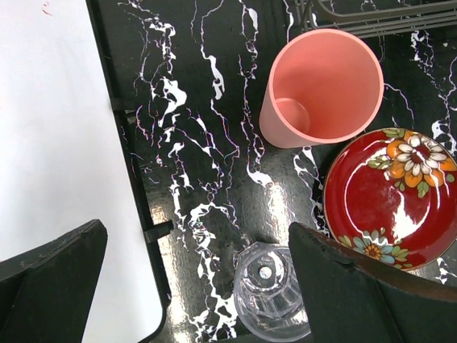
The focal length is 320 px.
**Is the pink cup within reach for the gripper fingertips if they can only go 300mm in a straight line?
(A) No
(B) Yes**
B

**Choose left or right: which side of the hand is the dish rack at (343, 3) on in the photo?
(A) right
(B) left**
A

